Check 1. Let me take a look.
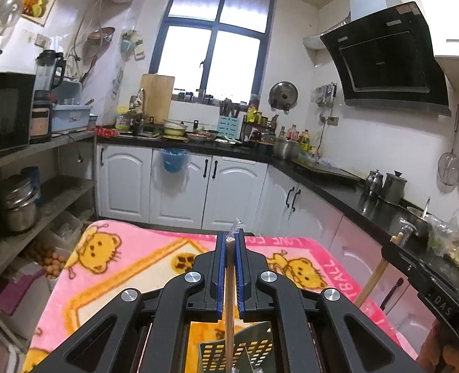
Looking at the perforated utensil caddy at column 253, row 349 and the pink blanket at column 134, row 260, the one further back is the pink blanket.
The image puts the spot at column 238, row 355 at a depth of 21 cm.
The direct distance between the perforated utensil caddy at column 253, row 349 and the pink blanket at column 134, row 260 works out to 37 cm.
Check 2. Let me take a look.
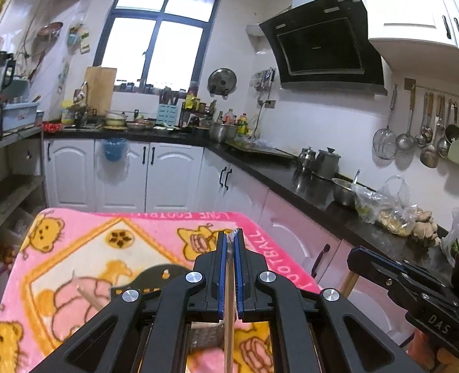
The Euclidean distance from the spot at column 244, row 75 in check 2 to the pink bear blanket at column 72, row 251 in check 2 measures 214 cm.
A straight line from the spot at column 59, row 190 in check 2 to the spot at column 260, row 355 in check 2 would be 162 cm long.
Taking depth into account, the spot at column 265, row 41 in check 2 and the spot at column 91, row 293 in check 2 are 241 cm apart.
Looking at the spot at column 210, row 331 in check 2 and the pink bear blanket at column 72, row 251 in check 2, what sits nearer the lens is the spot at column 210, row 331 in check 2.
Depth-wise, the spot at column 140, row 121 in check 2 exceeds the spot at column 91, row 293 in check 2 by 123 cm.
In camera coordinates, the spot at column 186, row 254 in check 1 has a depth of 53 cm.
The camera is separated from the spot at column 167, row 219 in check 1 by 149 cm.
